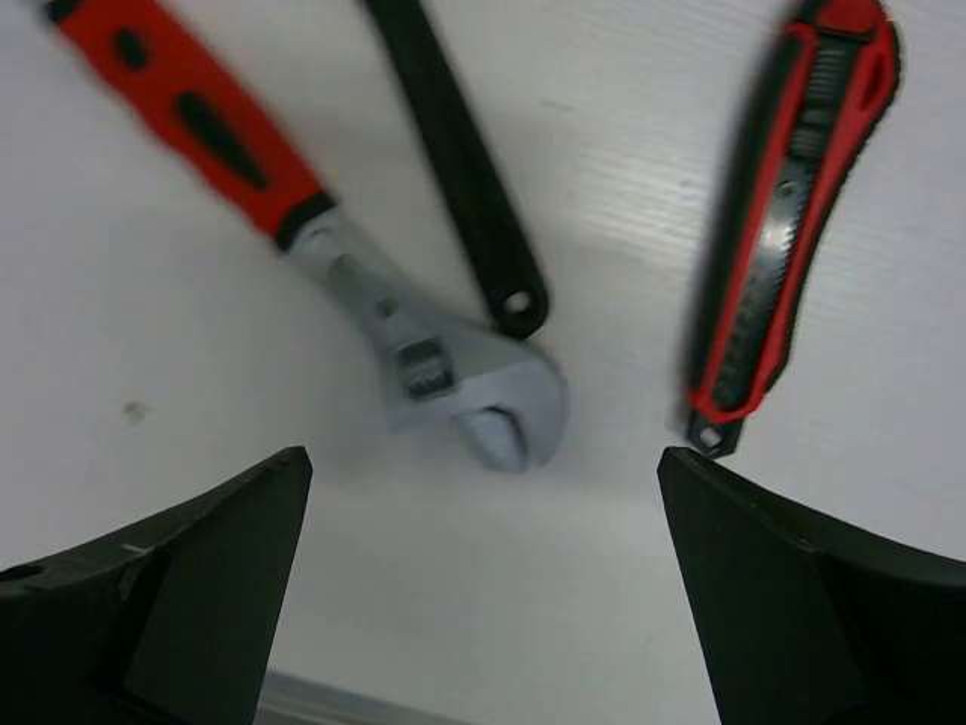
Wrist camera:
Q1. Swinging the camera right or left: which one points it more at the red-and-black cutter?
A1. right

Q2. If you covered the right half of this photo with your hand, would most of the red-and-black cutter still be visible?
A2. no

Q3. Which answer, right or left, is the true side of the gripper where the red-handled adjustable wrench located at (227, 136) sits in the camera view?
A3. left

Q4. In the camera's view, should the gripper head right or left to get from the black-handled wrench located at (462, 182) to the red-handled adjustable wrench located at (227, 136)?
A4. left

